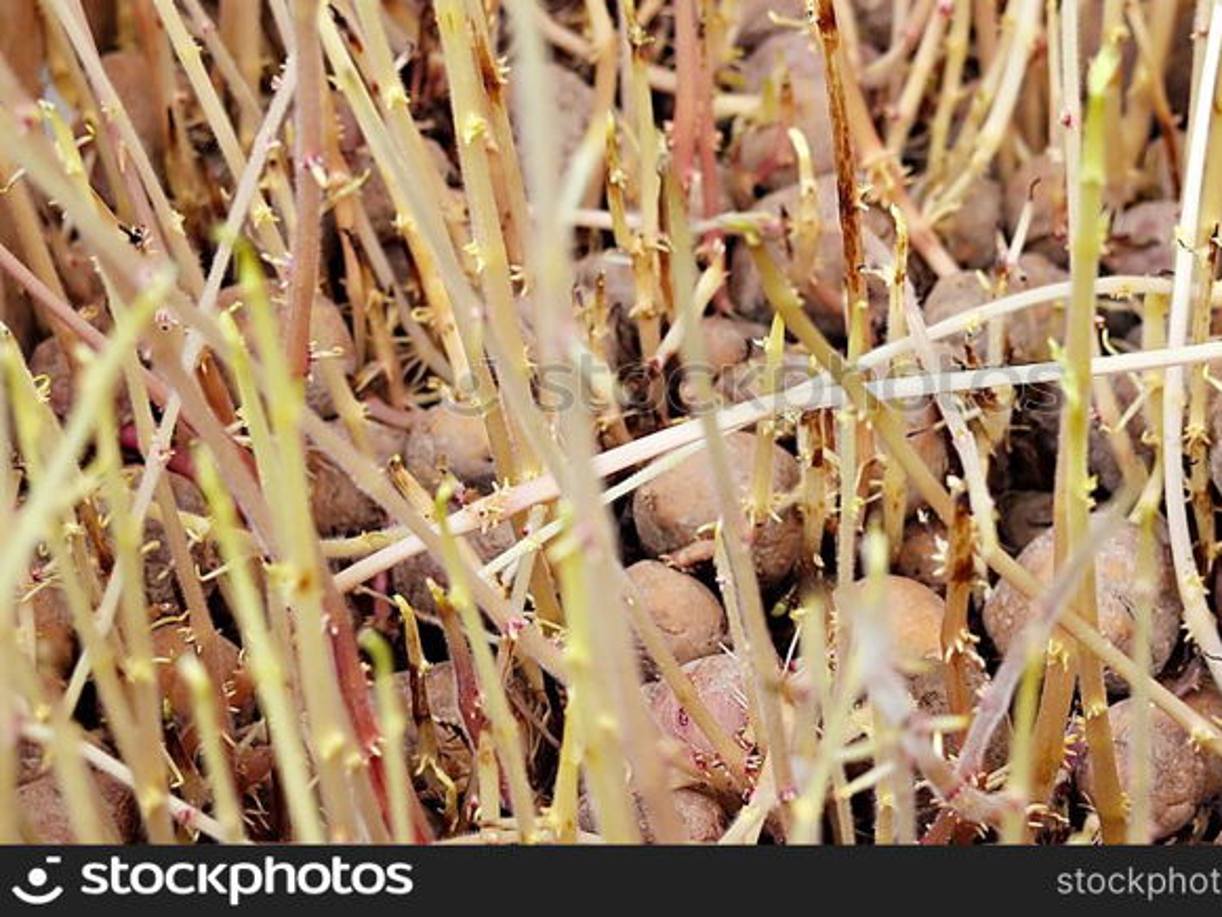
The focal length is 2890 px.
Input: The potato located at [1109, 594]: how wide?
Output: I'd estimate 5.3 centimeters.
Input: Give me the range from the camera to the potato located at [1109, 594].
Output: I'd estimate 84.4 centimeters.
